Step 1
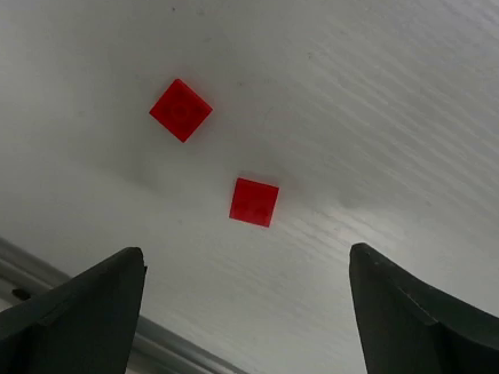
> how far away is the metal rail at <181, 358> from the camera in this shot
~20.8 centimetres
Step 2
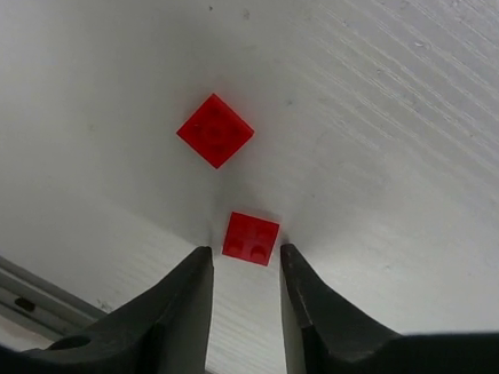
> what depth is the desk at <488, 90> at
~11.5 centimetres
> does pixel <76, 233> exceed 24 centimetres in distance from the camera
no
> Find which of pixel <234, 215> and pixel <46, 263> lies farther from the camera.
pixel <46, 263>
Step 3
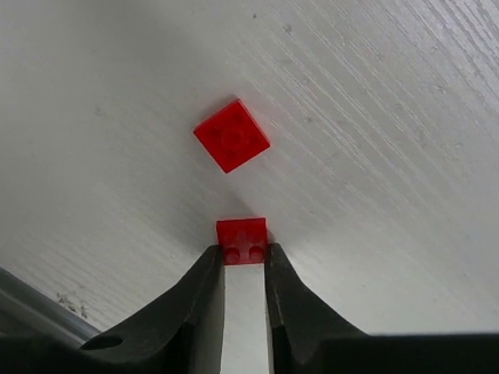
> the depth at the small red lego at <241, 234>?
~14.6 centimetres
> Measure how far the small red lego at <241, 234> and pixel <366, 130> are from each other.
~5.1 centimetres
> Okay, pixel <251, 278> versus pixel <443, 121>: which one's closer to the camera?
pixel <443, 121>
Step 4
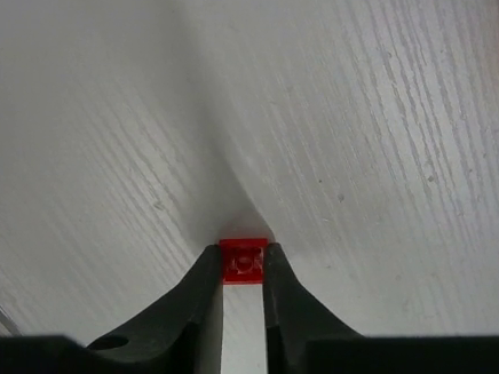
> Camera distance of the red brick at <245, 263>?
~15.1 centimetres
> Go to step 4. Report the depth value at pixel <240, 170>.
~13.9 centimetres
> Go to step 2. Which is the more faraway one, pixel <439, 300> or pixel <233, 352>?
pixel <233, 352>
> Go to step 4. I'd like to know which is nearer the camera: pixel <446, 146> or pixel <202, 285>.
pixel <202, 285>
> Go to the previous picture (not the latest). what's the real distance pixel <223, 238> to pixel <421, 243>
~6.5 centimetres
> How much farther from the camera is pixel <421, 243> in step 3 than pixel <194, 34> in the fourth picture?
2.3 centimetres
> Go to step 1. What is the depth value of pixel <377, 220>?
~16.6 centimetres
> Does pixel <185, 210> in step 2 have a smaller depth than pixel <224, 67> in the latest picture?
no
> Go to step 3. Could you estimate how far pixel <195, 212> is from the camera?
~14.4 centimetres
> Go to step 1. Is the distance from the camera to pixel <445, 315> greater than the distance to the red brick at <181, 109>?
no
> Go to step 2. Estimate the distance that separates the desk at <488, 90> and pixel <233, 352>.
~13.0 centimetres
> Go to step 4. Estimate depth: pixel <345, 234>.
~14.8 centimetres
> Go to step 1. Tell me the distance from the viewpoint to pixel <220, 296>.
~19.0 centimetres
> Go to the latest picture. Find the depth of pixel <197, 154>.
~13.8 centimetres
